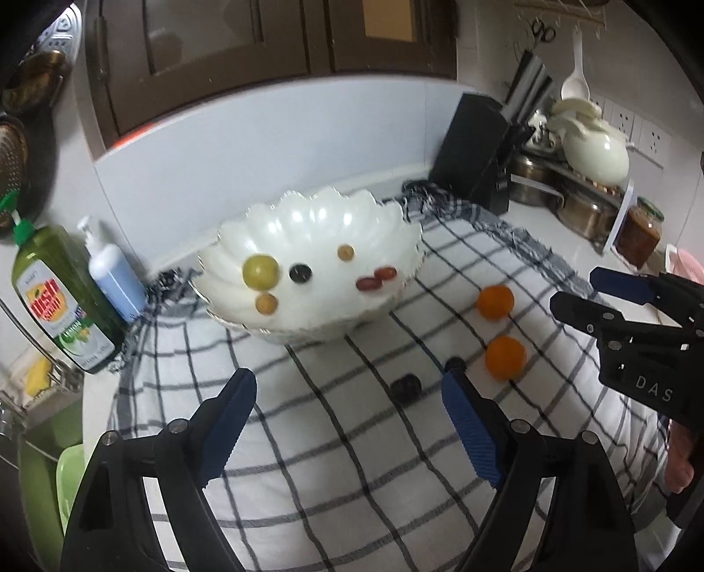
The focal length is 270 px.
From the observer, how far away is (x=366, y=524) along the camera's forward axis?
0.160 m

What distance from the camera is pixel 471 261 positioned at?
36.8 centimetres

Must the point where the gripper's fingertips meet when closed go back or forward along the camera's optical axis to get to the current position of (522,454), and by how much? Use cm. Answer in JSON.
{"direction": "back", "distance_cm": 7.6}

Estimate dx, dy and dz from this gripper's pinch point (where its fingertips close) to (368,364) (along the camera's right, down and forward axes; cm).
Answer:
(2.0, 3.2, 13.8)

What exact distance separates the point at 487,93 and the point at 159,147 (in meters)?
0.692

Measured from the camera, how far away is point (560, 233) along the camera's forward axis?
420 mm

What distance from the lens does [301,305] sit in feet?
1.060

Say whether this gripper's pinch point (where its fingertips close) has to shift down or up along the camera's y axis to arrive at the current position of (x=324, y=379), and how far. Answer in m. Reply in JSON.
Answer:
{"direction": "down", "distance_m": 0.045}

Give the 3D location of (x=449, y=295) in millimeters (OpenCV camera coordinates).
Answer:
(127, -5, 326)

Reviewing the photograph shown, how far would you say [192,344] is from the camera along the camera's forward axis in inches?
11.73

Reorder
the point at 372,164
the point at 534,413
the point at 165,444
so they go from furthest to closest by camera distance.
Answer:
the point at 372,164 > the point at 534,413 > the point at 165,444

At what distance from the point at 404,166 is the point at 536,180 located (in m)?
0.300

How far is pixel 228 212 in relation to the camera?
1.255ft

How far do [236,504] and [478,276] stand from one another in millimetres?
391

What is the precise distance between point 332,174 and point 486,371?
39.3cm

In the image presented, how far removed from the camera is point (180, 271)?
1.197ft

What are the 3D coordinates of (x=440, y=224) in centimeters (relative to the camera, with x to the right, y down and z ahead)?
(16.0, -13.1, 44.1)

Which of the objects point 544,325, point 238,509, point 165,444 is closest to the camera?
point 165,444

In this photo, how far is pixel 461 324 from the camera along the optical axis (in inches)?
11.53

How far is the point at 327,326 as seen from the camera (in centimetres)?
22.2

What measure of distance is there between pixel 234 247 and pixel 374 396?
276 mm

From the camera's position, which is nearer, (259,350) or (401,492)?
(401,492)

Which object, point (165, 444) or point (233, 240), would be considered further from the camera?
point (233, 240)

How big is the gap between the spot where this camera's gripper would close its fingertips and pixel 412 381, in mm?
122

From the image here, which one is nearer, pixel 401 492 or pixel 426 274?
pixel 401 492

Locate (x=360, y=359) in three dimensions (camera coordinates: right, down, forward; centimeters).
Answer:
(1.2, 6.2, 27.4)

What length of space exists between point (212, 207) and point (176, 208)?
0.195 feet
